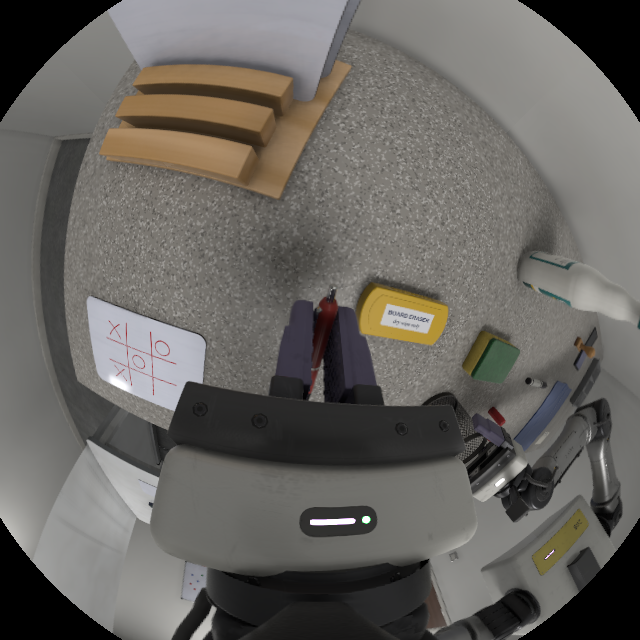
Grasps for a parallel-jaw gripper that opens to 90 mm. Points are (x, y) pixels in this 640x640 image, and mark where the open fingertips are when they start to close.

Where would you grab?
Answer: [[463, 375], [491, 326]]

